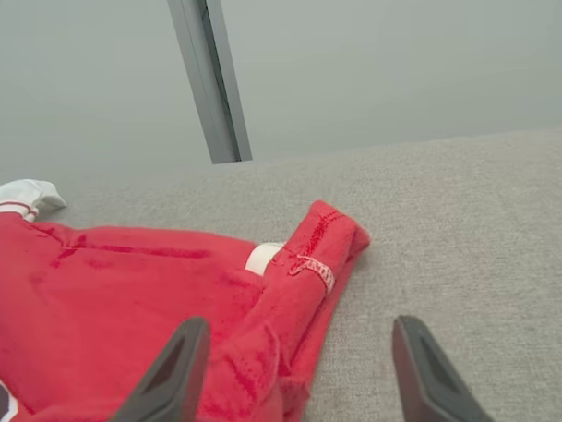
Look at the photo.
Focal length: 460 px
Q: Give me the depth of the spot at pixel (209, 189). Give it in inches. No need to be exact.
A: About 13 in from the camera.
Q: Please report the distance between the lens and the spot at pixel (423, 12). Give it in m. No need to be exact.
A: Roughly 0.61 m.
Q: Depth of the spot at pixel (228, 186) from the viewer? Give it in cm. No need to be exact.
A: Approximately 33 cm.
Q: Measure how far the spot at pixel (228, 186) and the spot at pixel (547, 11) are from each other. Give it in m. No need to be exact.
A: Around 0.51 m, point to point.
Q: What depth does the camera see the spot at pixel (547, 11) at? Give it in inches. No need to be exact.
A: 23 in from the camera.
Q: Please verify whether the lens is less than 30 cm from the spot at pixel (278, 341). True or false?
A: true
